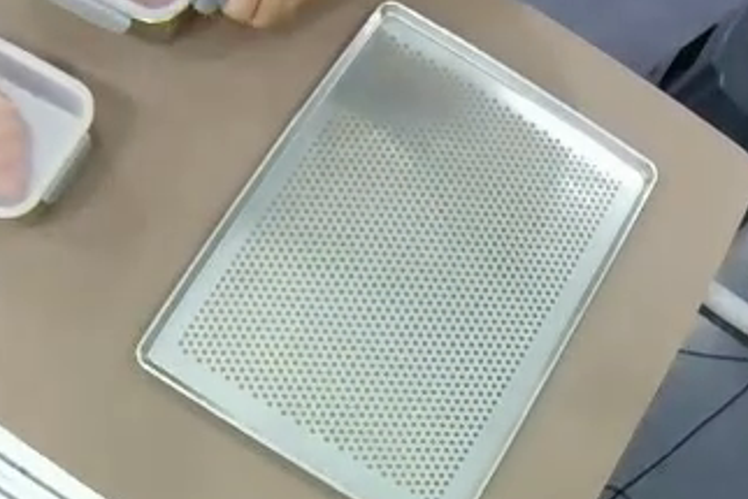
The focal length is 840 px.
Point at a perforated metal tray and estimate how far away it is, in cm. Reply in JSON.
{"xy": [377, 309], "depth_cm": 71.4}
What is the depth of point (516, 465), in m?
0.715
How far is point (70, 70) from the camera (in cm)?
70.4
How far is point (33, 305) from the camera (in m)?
0.675
